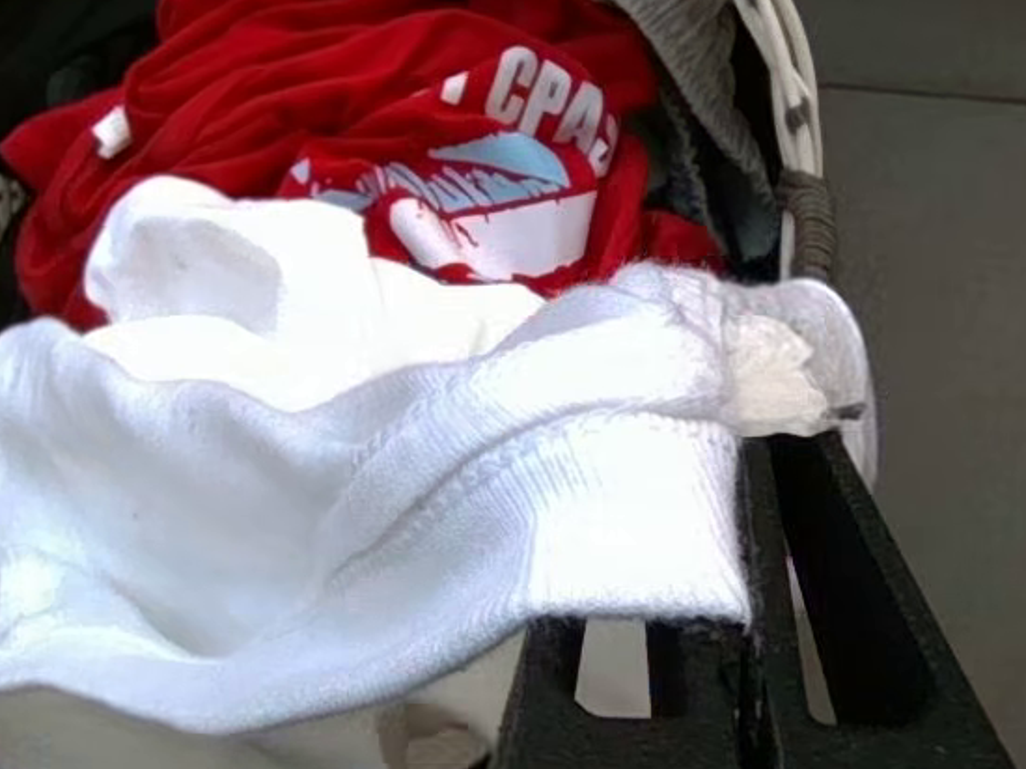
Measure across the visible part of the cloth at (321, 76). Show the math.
True span ≈ 20.8 cm
Endpoints: (59, 108), (641, 38)
Apparent span = sqrt((641 - 59)^2 + (108 - 38)^2) = 586 px
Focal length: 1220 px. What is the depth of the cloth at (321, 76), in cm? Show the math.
Distance from the camera = focal length * true span / apparent span = 1220 * 20.8 / 586 = 43.3 cm
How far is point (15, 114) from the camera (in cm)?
47.0
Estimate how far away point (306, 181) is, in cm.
39.6
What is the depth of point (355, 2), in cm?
40.9
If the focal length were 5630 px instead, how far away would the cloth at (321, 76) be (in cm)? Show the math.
Distance from the camera = focal length * true span / apparent span = 5630 * 20.8 / 586 = 199.8 cm
